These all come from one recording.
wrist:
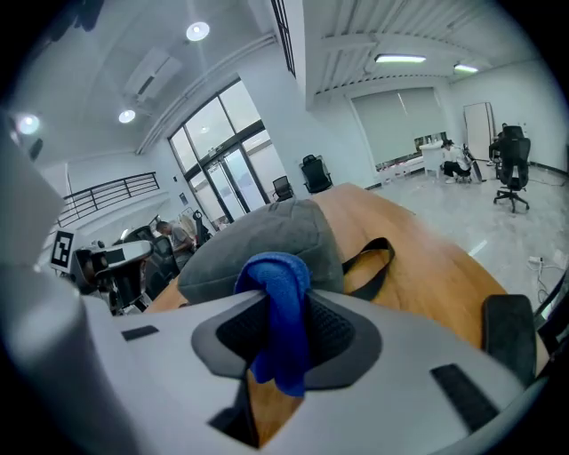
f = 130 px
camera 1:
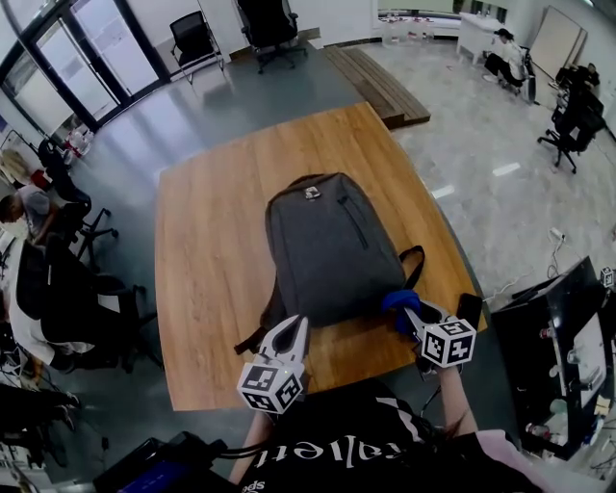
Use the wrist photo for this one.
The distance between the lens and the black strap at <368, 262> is 0.7 feet.
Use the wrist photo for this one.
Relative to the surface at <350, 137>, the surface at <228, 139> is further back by 2.4 feet.
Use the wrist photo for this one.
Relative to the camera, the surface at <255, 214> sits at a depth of 0.8 feet.
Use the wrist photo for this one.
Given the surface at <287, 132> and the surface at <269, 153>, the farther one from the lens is the surface at <269, 153>.
